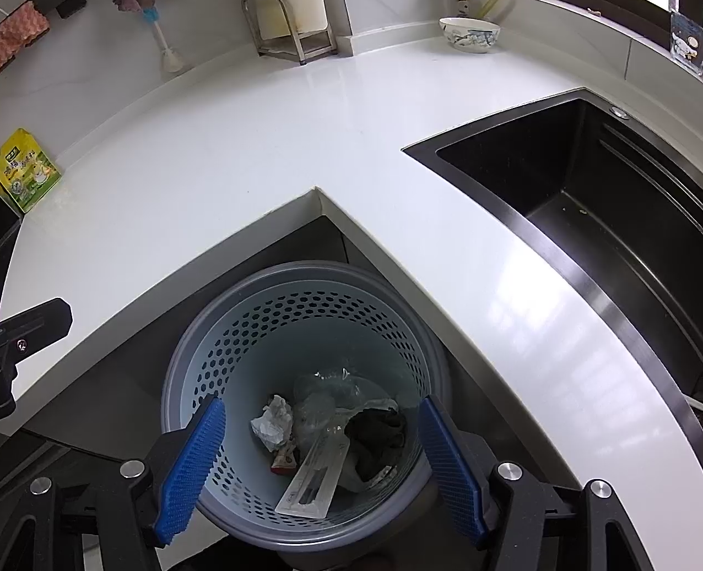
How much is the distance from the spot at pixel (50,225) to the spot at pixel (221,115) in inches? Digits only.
13.6
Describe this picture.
A gripper with blue ribbed pads is held over a grey-blue bin containing some rubbish, beside a white kitchen counter with a black sink.
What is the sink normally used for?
It is normally used for washing dishes and food.
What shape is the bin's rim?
The bin's rim is round.
